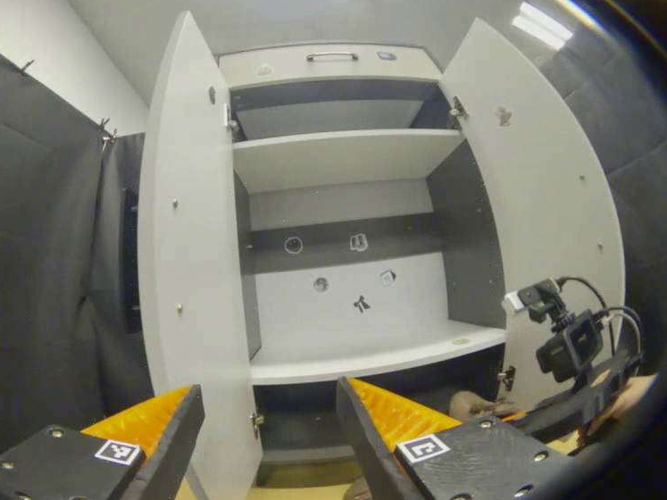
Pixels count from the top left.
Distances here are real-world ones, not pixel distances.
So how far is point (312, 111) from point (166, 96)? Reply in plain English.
Point (166, 96) lies at a distance from point (312, 111) of about 51.9 centimeters.

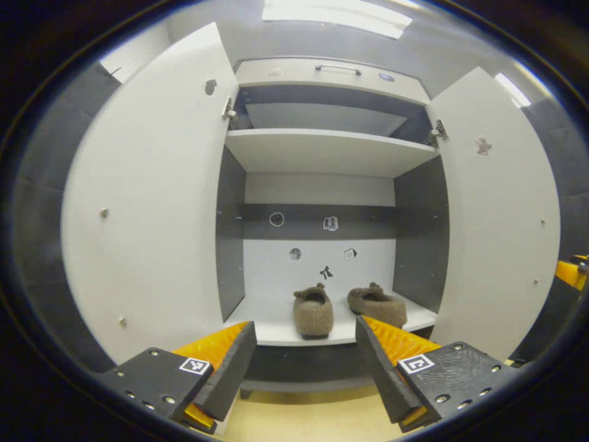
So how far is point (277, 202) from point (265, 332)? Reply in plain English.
Point (265, 332) lies at a distance from point (277, 202) of about 42.4 centimeters.

